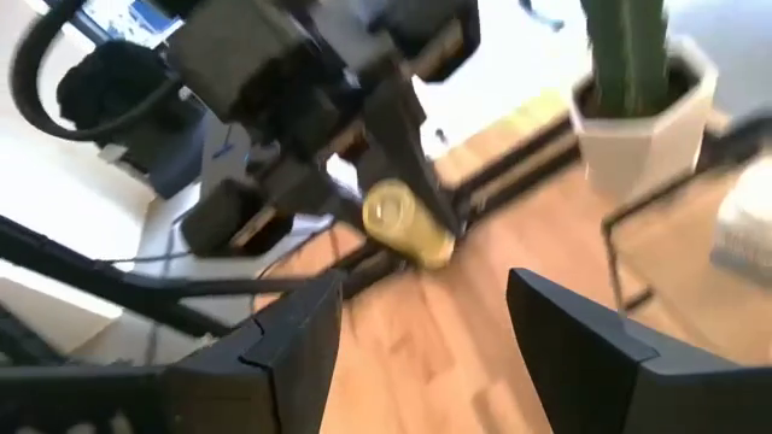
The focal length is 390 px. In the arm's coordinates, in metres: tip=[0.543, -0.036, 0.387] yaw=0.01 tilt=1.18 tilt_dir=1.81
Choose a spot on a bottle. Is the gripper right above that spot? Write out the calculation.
Bottle: pixel (404, 227)
Spot straight below the gripper: below the image
Gap right in the image ≈ -0.031 m
Gap up in the image ≈ 0.071 m
Image right, in the arm's axes = (cos(yaw), sin(yaw)) = (cos(0.01), sin(0.01)) = (1.000, 0.010)
Image up, in the arm's axes = (-sin(yaw), cos(yaw)) = (-0.010, 1.000)
Move = gap right × image right + gap up × image up = -0.031 × (1.000, 0.010) + 0.071 × (-0.010, 1.000) = (-0.032, 0.071) m
New position = tip + move = (0.543, -0.036) + (-0.032, 0.071) = (0.511, 0.035) m
Length of the move = √((-0.032)² + 0.071²) = 0.078 m
Lined up (within 0.02 m)? 0.078 ≥ 0.02, so no
